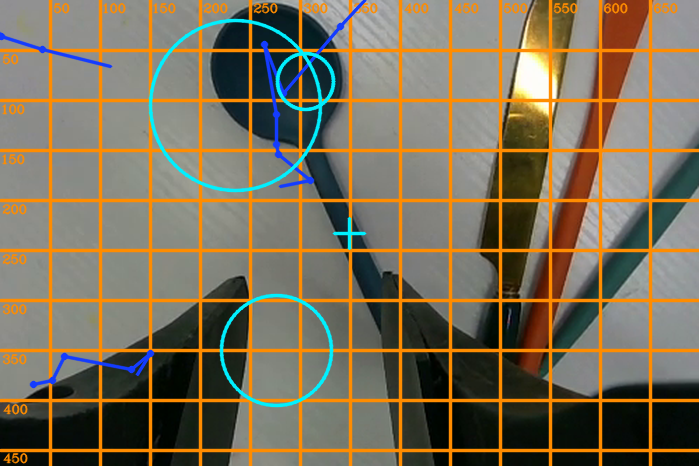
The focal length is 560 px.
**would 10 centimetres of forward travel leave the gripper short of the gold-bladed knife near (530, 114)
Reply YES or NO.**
NO

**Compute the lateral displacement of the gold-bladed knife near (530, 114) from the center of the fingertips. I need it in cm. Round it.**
7 to the right

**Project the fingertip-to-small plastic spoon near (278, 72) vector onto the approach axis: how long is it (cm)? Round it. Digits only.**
7

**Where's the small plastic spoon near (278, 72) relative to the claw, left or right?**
left

